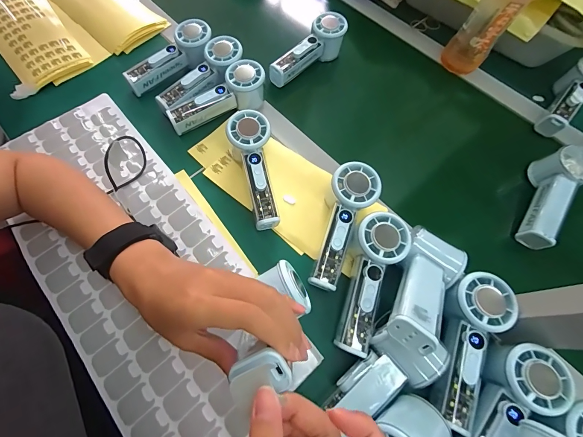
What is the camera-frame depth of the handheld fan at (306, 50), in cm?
53.2
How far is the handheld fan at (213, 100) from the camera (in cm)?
47.2
